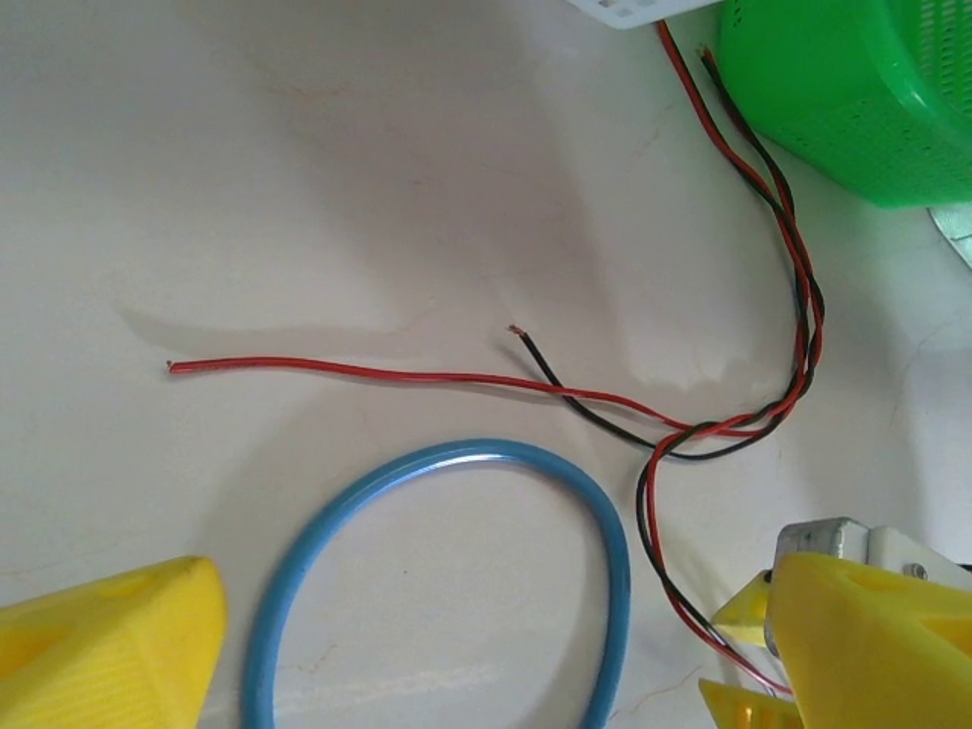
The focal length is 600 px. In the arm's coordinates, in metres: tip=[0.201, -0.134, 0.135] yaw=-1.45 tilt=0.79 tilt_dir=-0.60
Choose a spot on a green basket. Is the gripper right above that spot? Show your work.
Green basket: at (858, 84)
Spot straight below the gripper: (291, 510)
Gap right in the picture ≈ 0.220 m
Gap up in the picture ≈ 0.175 m
Picture right, in the arm's axes = (cos(yaw), sin(yaw)) = (cos(-1.45), sin(-1.45)) = (0.121, -0.993)
Picture up, in the arm's axes = (-sin(yaw), cos(yaw)) = (0.993, 0.121)
Move = gap right × picture right + gap up × picture up = 0.220 × (0.121, -0.993) + 0.175 × (0.993, 0.121) = (0.200, -0.197) m
New position = tip + move = (0.201, -0.134) + (0.200, -0.197) = (0.401, -0.331) m
Length of the move = √(0.200² + (-0.197)²) = 0.281 m
Lined up (within 0.02 m)? 0.281 ≥ 0.02, so no
